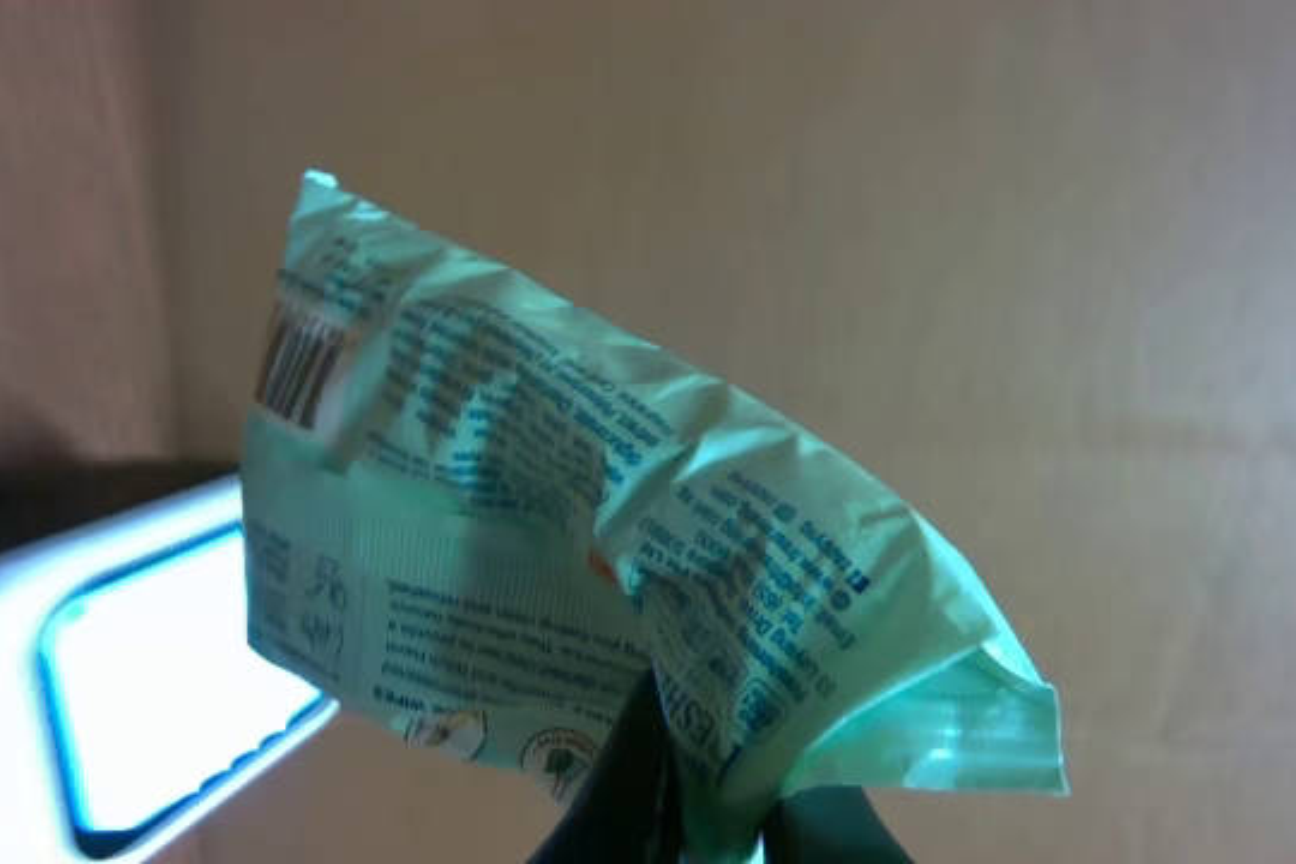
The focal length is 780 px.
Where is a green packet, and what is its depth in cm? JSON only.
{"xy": [548, 519], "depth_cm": 9.4}
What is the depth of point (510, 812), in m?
0.346
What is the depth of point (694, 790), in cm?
7.4
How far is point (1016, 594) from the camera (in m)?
0.327
